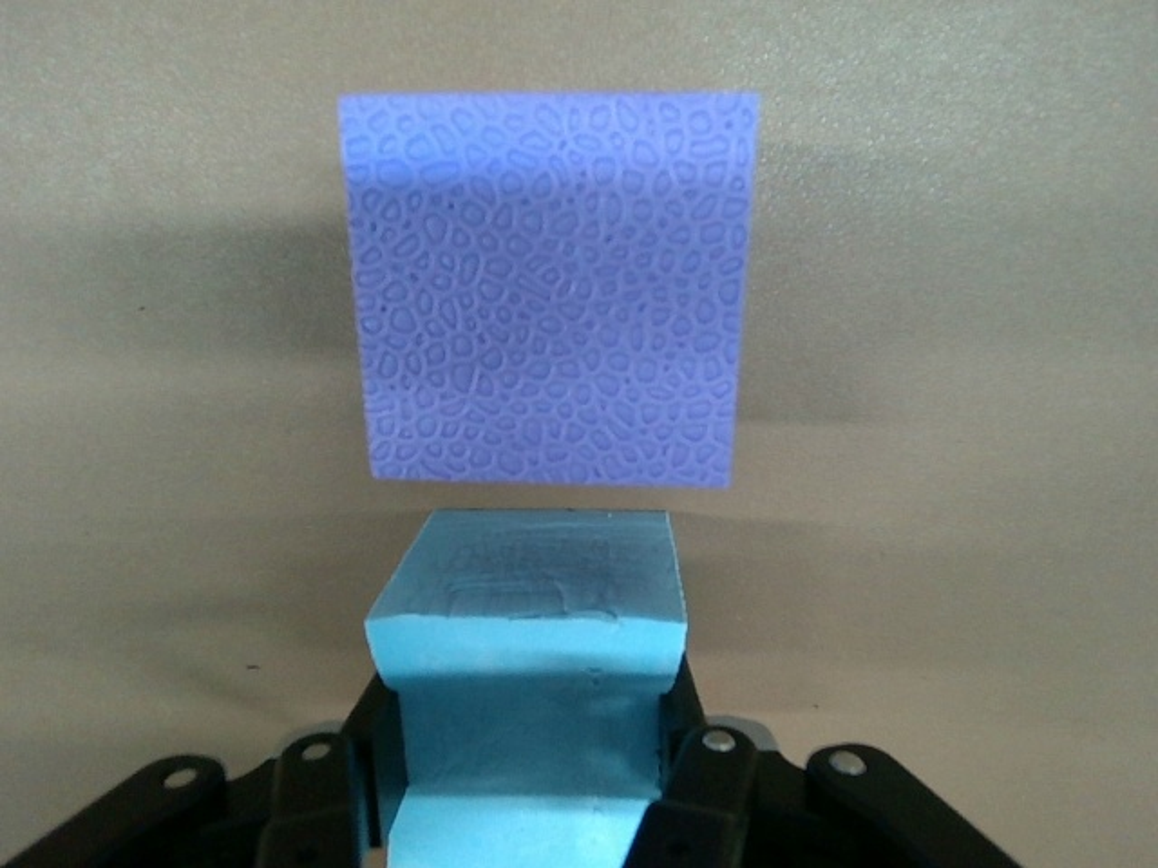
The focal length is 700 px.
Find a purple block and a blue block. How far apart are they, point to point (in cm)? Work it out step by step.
Purple block: at (549, 243), depth ≈ 14.7 cm
Blue block: at (529, 632), depth ≈ 13.6 cm
Offset in the image plane ≈ 7.9 cm
Depth offset = 14.7 - 13.6 = 1.1 cm
Total distance = √(offset in the image plane² + depth offset²) = √(7.9² + 1.1²) = 8.0 cm
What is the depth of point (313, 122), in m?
0.159
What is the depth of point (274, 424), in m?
0.183
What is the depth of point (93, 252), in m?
0.172
